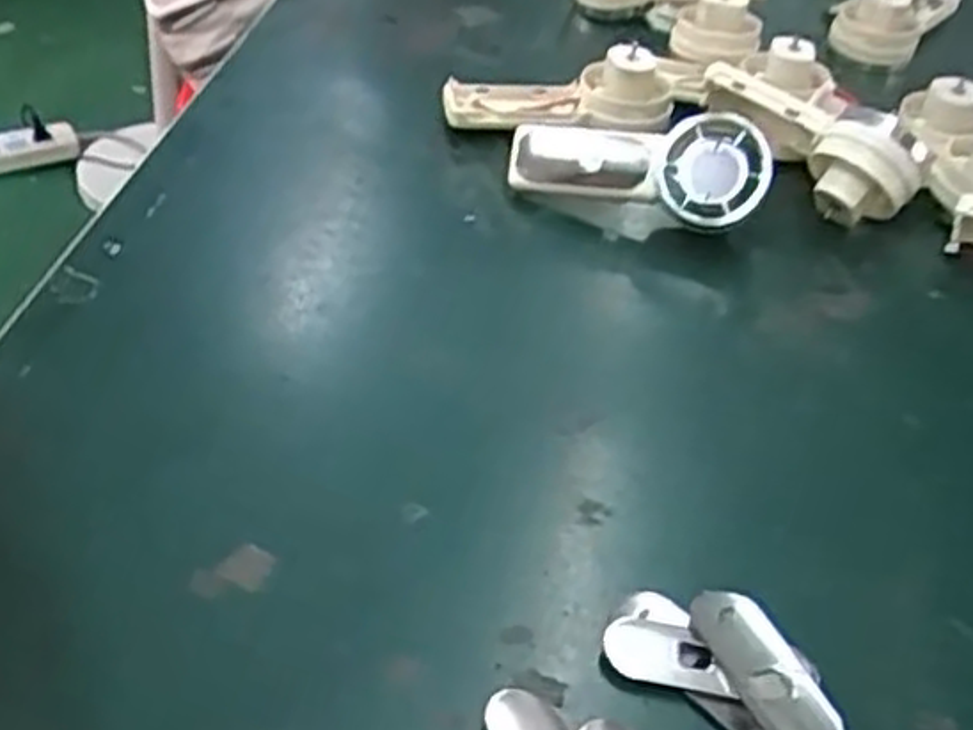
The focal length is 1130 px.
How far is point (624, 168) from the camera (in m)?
0.414
